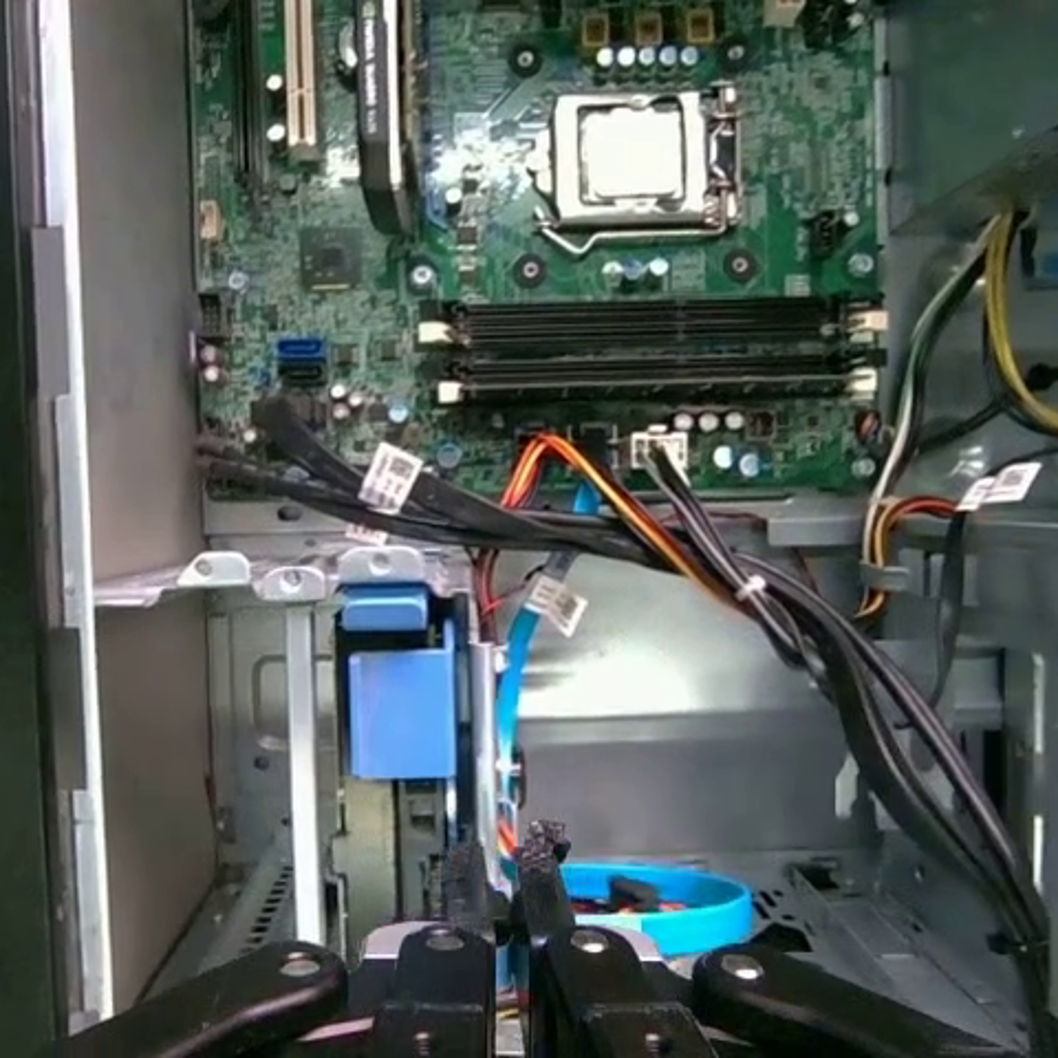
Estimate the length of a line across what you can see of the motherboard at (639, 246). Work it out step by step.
Actual size ≈ 24.4 cm
Edge pixels: (199, 246), (878, 246)
Apparent size = 878 - 199 = 679 px
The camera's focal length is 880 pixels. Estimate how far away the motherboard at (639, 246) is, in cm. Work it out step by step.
Distance from the camera = focal length · actual size / apparent size = 880 · 24.4 / 679 = 31.6 cm
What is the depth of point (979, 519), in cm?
25.0
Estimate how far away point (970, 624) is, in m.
0.26
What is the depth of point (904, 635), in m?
0.28
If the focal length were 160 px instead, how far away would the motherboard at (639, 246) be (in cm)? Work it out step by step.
Distance from the camera = focal length · actual size / apparent size = 160 · 24.4 / 679 = 5.7 cm
